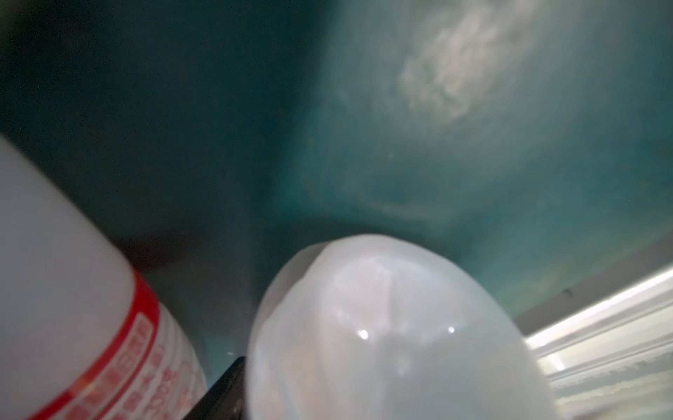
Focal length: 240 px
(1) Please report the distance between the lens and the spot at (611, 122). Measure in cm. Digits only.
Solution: 4.2
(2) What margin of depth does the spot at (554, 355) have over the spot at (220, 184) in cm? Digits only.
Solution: 4.5
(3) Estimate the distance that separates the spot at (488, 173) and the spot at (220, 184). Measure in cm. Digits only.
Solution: 6.0
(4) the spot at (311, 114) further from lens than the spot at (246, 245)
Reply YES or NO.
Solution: NO
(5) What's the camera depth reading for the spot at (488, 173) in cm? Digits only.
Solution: 5.0
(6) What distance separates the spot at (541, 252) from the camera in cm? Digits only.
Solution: 6.4
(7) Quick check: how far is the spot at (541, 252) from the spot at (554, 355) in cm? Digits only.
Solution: 6.9
